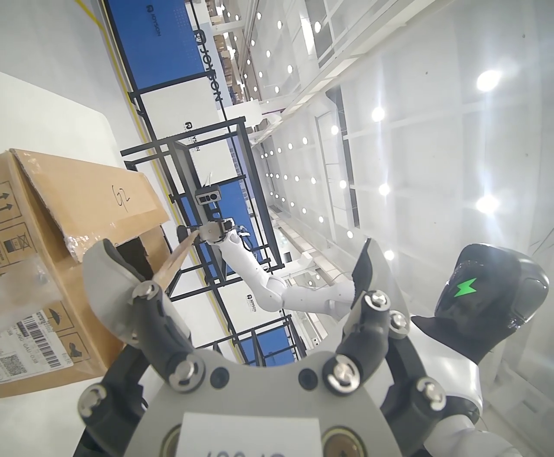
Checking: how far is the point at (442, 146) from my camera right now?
12.6 ft

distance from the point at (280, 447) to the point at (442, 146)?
17.7 ft

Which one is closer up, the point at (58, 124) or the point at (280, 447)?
the point at (280, 447)

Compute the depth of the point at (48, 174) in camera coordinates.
0.6 ft

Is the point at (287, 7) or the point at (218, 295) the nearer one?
the point at (218, 295)

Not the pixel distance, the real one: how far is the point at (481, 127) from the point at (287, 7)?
15.8 ft

